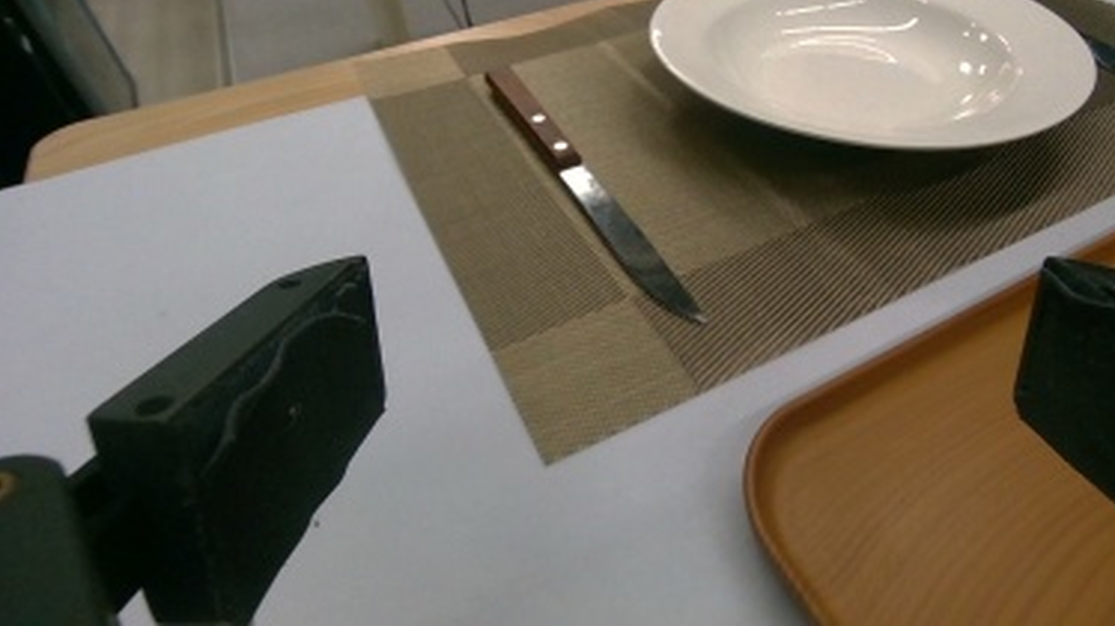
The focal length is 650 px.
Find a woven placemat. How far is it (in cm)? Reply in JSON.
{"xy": [803, 228], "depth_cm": 27.7}
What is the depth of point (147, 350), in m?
0.236
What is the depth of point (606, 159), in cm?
31.6
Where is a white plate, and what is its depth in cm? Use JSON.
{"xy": [889, 52], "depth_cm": 37.0}
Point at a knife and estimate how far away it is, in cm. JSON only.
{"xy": [627, 242], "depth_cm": 27.0}
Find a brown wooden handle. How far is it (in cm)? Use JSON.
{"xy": [511, 96], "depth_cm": 34.2}
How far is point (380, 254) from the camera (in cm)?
27.0
